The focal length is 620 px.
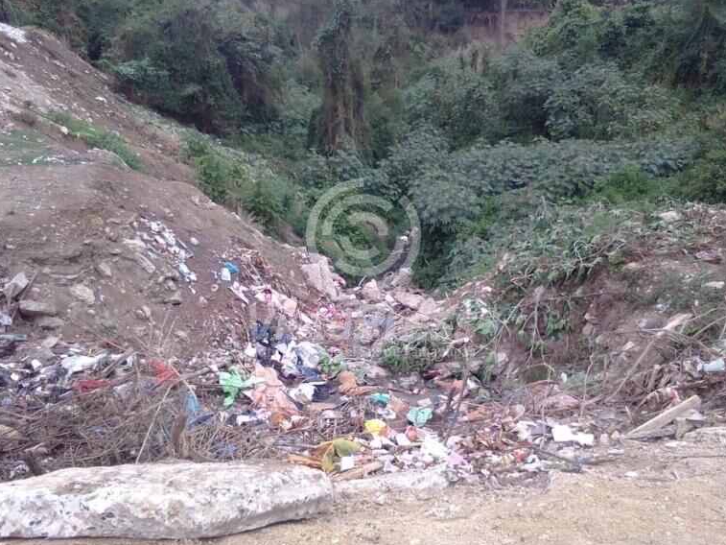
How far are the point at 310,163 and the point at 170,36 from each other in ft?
16.1

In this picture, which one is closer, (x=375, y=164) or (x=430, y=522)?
(x=430, y=522)

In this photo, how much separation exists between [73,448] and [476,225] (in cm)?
684

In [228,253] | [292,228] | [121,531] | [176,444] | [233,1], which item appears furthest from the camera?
[233,1]

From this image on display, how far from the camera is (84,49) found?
556 inches

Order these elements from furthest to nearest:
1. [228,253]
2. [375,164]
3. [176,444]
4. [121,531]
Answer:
[375,164] > [228,253] > [176,444] > [121,531]

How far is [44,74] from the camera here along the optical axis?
10.4 m

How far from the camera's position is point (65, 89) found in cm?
1047

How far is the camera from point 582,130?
1288cm

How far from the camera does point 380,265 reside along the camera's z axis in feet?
32.2

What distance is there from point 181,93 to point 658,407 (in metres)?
12.2

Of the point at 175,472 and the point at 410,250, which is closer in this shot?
the point at 175,472

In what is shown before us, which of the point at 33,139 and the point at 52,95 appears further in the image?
the point at 52,95

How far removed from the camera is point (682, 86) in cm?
1357

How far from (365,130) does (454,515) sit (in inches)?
459

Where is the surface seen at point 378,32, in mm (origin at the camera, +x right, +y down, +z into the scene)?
(534, -8363, 21589)

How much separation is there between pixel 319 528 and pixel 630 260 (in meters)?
3.68

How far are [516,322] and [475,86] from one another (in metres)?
10.8

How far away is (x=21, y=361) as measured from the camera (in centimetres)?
413

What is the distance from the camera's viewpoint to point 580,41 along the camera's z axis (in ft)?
49.6

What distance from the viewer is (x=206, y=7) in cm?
1411

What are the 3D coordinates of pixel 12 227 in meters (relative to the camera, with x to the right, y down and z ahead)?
(-2.73, -0.35, 4.86)

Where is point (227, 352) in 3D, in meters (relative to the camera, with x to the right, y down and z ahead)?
(-1.06, 0.63, 4.90)
